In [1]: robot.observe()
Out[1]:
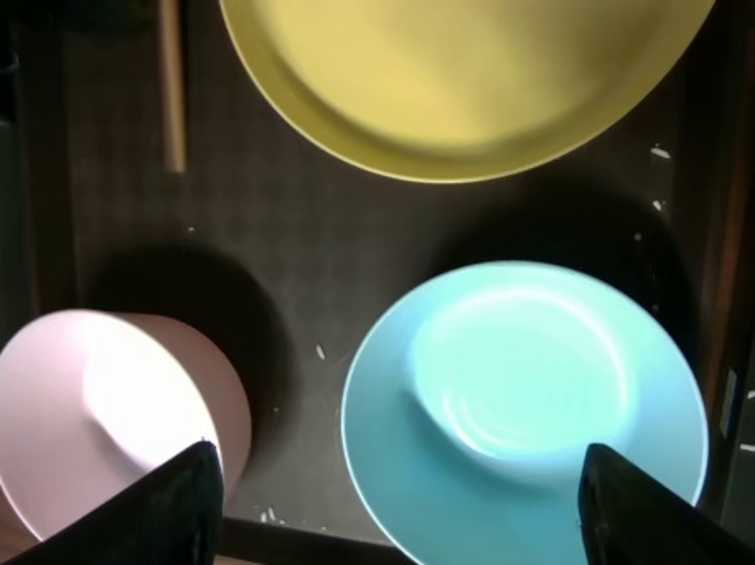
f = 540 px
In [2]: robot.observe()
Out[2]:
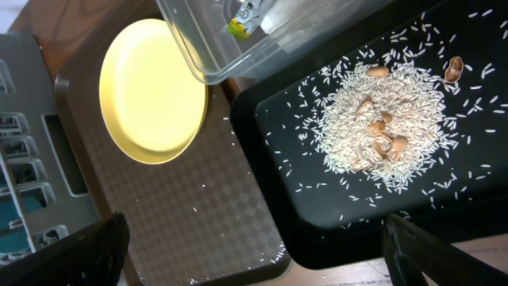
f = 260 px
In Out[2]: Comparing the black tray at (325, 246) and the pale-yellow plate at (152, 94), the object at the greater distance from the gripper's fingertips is the pale-yellow plate.
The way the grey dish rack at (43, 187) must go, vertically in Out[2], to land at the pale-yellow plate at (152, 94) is up.
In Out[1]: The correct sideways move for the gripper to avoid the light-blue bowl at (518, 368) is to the left.
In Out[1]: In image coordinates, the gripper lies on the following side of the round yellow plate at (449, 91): left.
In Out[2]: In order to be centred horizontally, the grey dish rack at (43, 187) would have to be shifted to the right.
